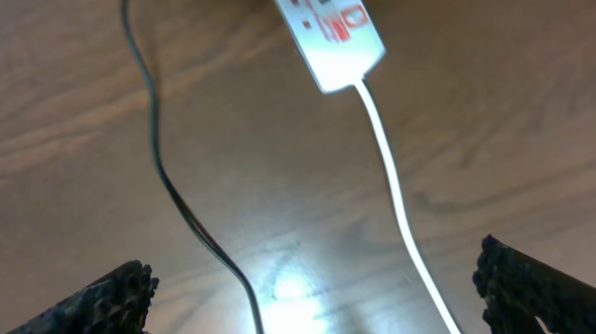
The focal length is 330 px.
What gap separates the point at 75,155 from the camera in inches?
12.28

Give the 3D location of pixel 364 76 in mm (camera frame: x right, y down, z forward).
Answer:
(61, -83, 300)

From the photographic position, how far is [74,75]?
30.6cm

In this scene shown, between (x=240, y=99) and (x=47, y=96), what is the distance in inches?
7.23

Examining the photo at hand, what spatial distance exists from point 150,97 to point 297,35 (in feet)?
0.49

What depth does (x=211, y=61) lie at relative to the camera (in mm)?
302

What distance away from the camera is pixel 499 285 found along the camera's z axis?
0.260 feet

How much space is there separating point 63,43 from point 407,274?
1.284 ft

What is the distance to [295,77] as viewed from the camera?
30.2 centimetres

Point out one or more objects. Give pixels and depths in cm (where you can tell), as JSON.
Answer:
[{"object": "white cord", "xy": [395, 182]}, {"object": "socket", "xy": [333, 55], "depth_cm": 27.4}]

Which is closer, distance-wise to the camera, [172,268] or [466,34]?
[466,34]

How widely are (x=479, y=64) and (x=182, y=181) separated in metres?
0.30

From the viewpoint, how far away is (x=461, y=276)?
31.3 cm

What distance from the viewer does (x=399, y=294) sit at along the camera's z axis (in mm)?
316

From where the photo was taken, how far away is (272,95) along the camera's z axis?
303 mm

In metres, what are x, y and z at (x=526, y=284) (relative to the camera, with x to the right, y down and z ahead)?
(0.053, 0.027, 0.075)
